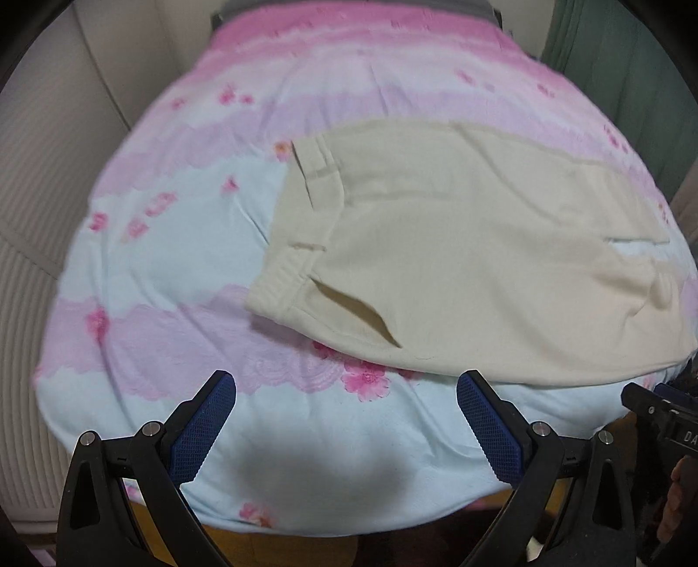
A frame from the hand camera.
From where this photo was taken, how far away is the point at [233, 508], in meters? 0.201 m
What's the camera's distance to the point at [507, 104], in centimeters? 38.3 cm
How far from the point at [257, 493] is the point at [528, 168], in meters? 0.564 m
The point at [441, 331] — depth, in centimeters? 23.9 cm
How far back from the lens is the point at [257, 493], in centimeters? 20.2 cm
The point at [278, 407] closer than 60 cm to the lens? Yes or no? yes
